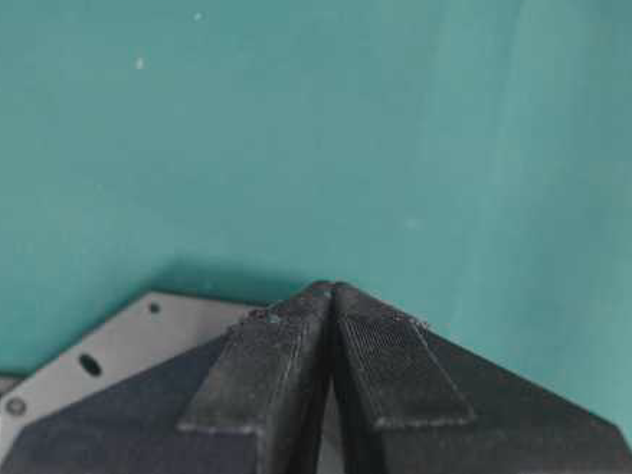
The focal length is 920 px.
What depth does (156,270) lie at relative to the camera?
41.2 cm

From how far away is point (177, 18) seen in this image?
0.39 m

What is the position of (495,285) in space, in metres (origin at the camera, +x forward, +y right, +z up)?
(0.421, 0.083, -0.023)

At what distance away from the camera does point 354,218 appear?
1.346ft

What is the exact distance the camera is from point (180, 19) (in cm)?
38.7

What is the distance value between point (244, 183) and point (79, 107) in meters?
0.08

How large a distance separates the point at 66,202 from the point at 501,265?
7.75 inches

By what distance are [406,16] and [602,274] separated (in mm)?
148

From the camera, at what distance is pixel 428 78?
397 mm

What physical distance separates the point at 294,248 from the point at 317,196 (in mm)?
26

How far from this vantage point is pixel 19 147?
396 millimetres

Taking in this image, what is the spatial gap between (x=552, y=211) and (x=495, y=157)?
1.43 inches

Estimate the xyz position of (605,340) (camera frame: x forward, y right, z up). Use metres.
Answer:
(0.430, 0.137, -0.049)

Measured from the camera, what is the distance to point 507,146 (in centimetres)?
40.6

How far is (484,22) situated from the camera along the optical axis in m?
0.39

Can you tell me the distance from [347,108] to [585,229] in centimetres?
12.2

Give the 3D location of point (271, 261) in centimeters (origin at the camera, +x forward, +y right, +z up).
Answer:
(41.3, -2.0, -1.1)

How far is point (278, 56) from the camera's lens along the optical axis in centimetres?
39.2
